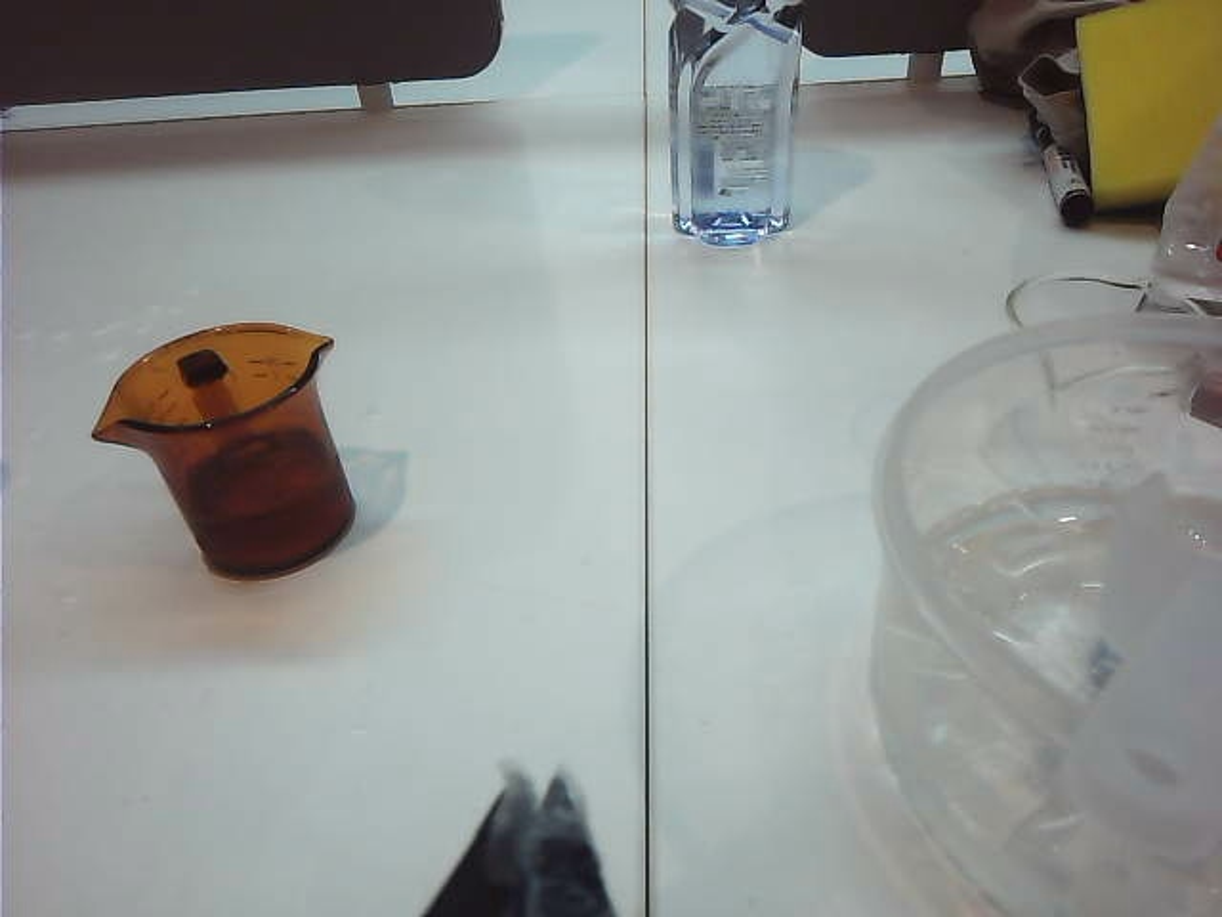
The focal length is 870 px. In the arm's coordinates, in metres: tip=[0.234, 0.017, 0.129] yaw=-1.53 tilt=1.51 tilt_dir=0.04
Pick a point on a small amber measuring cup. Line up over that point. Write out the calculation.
Small amber measuring cup: pixel (241, 459)
Going straight down, the gripper lands: below the image
Error right in the image ≈ -0.108 m
Error up in the image ≈ 0.148 m
Image right, in the arm's axes = (cos(yaw), sin(yaw)) = (cos(-1.53), sin(-1.53)) = (0.041, -0.999)
Image up, in the arm's axes = (-sin(yaw), cos(yaw)) = (0.999, 0.041)
Move = error right × image right + error up × image up = -0.108 × (0.041, -0.999) + 0.148 × (0.999, 0.041) = (0.143, 0.114) m
Target = tip + move = (0.234, 0.017) + (0.143, 0.114) = (0.377, 0.131) m
Distance to move = √(0.143² + 0.114²) = 0.183 m
Lined up to begin with (within 0.02 m)? 0.183 ≥ 0.02, so no
